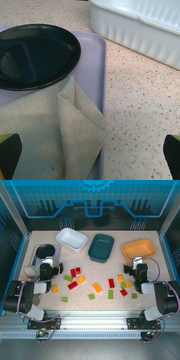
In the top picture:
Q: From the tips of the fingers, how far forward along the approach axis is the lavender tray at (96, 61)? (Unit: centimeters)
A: 16.7 cm
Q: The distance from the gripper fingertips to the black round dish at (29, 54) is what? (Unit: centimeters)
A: 18.9 cm
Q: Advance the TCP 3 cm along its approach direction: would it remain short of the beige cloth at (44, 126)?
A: yes
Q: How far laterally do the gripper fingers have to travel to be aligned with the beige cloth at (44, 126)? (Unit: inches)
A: 1.9 in left
